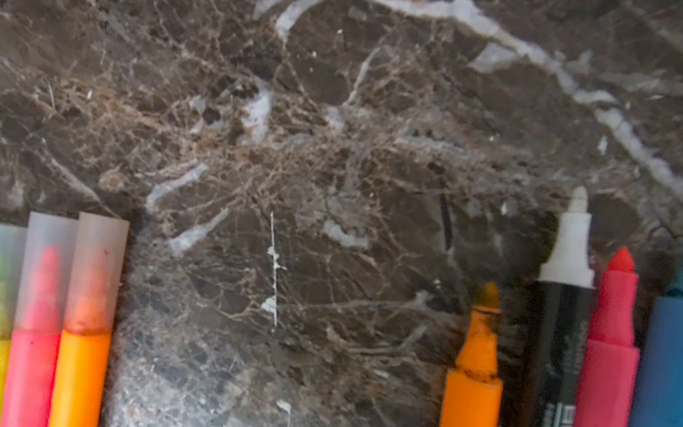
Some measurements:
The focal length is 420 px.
How far does the camera sit from the spot at pixel column 325, row 353? Reply in plain English. The spot at pixel column 325, row 353 lies at roughly 135 millimetres from the camera.
What is the distance between the camera and the spot at pixel column 241, row 160? Reply in plain English. From the lens, the spot at pixel column 241, row 160 is about 136 millimetres away.
The spot at pixel column 438, row 4 vs the spot at pixel column 7, row 227: is the first one farther from the camera? True or false? True
